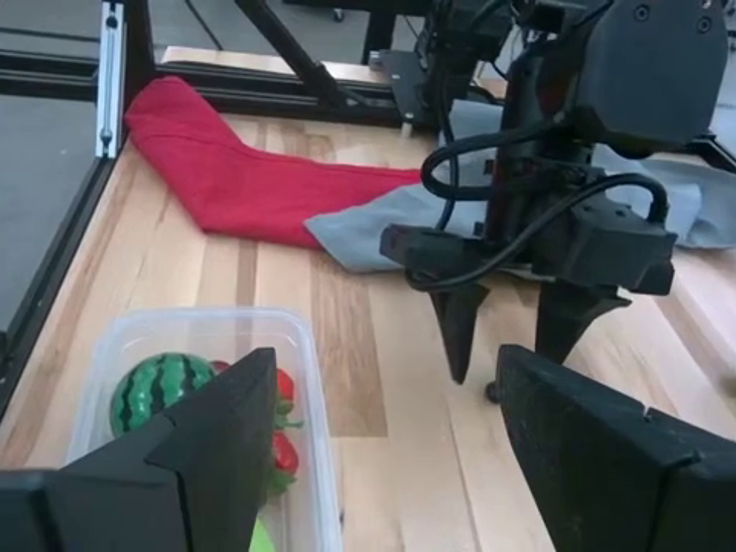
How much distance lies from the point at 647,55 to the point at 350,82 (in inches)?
18.75

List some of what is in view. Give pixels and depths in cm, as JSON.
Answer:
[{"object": "tupperware", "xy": [201, 319], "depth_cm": 29.0}]

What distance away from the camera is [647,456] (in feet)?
0.206

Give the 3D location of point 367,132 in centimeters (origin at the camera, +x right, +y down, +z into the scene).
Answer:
(-0.2, -16.9, 58.9)

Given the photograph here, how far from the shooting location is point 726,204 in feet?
1.850

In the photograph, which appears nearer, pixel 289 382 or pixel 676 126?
pixel 676 126

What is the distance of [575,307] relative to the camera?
0.323m

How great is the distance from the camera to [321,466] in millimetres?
251

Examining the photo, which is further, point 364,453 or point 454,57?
point 454,57

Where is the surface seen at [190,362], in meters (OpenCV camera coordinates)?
(-0.094, 0.046, 0.258)

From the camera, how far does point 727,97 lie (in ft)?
11.467

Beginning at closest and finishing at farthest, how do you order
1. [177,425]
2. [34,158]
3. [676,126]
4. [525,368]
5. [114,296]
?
[177,425] < [525,368] < [676,126] < [114,296] < [34,158]

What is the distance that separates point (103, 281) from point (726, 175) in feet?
2.156

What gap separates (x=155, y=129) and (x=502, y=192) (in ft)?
1.157

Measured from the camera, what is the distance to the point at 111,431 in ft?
0.813

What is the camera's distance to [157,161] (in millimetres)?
460

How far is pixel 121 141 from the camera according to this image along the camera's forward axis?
1.597 feet

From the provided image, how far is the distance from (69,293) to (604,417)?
14.79 inches
